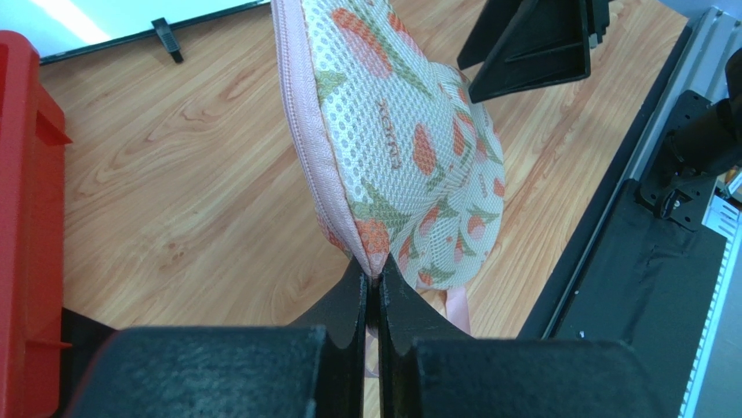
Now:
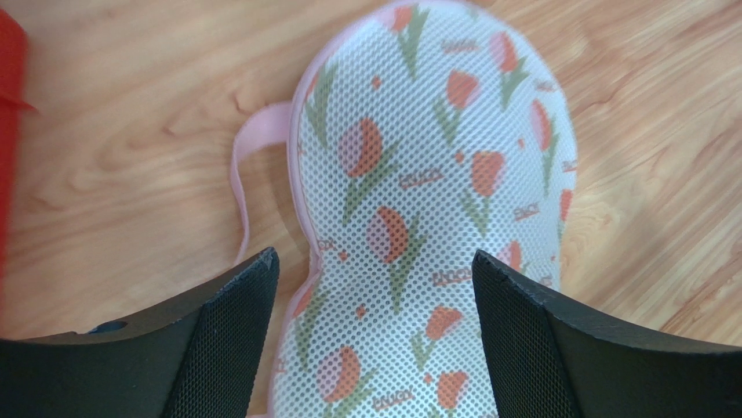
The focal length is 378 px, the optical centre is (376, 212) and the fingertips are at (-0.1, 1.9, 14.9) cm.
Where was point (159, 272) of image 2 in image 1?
[157, 215]
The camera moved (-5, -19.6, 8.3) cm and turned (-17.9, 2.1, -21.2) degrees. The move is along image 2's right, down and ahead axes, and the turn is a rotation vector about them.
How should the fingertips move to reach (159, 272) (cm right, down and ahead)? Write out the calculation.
In image 1: (157, 215)
Lens distortion: small
Without the rotation = (157, 215) rotated by (17.9, -2.1, 21.2) degrees = (157, 1)
Disparity in y = 1 - 272 = -271 px
Pixels from centre = 1 - 212 = -211 px
Depth = (focal length * move down - pixels from centre * move ahead) / disparity = (378 * (-19.6) - (-211) * 8.3) / (-271) = (-7408.8 - (-1751.3)) / (-271) = -5657.5 / (-271) = 20.9 cm
Right of the camera = (x - centre x) * depth / focal length = (159 - 376) * 20.9 / 378 = -12.0 cm
Down from the camera = (y - centre y) * depth / focal length = (272 - 212) * 20.9 / 378 = 3.3 cm
From the fingertips = (right, down, depth) - fingertips = (-12.0, 3.3, 20.9) - (-0.1, 1.9, 14.9) = (-11.9, 1.4, 6.0) cm
Between the fingers? no
